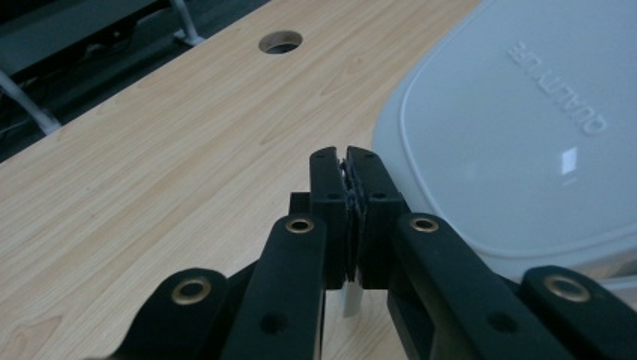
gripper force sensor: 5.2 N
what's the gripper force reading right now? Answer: 5.2 N
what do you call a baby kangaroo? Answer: a joey
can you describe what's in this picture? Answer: a black robot gripper with its jaws together is over a light wood-grain table, next to a shiny pale plastic object with raised lettering.
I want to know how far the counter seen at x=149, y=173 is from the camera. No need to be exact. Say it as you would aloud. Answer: twenty-six centimetres
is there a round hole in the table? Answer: yes, there's a round hole near the table's far edge.
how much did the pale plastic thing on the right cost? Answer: i can't tell its price from a photo.
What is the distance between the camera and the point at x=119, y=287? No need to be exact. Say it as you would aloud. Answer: twenty-one centimetres
